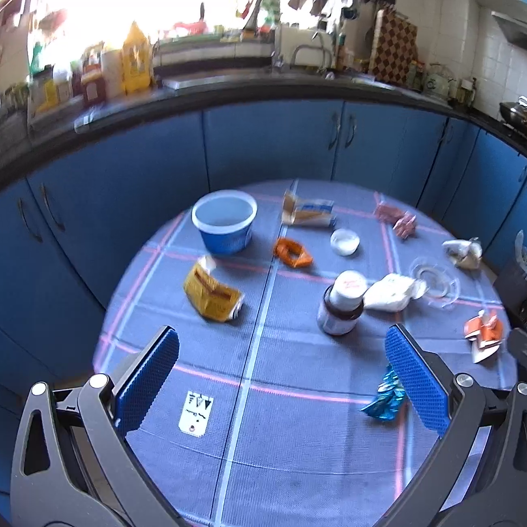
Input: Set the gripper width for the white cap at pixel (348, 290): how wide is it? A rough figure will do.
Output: 3 cm
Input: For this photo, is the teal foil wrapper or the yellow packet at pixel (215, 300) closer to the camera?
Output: the teal foil wrapper
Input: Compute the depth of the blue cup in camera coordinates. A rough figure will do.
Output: 35 cm
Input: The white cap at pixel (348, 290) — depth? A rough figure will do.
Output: 22 cm
